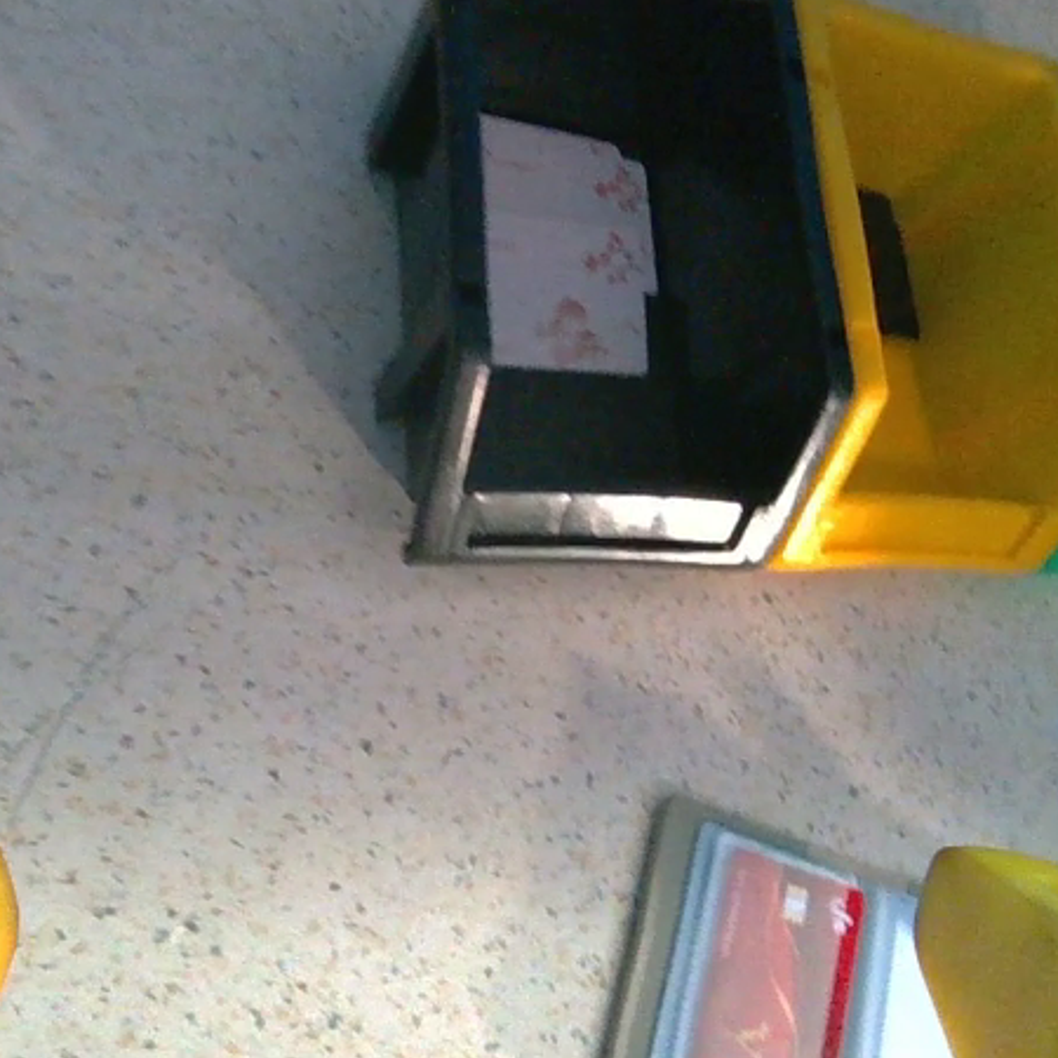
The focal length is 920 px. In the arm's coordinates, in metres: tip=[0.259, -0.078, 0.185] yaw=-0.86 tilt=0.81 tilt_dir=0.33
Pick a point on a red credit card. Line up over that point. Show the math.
Red credit card: at (765, 1047)
Where the gripper would land: (235, 835)
Offset right in the image: about 0.162 m
Offset up in the image: about -0.063 m
Image right, in the arm's axes = (cos(yaw), sin(yaw)) = (cos(-0.86), sin(-0.86)) = (0.652, -0.758)
Image up, in the arm's axes = (-sin(yaw), cos(yaw)) = (0.758, 0.652)
Move = offset right * image right + offset up * image up = 0.162 * (0.652, -0.758) + (-0.063) * (0.758, 0.652) = (0.058, -0.164) m
Goal = tip + move = (0.259, -0.078) + (0.058, -0.164) = (0.317, -0.242) m
Distance to move = sqrt(0.058^2 + (-0.164)^2) = 0.174 m
Lined up before the move (within 0.02 m)? 0.174 >= 0.02, so no
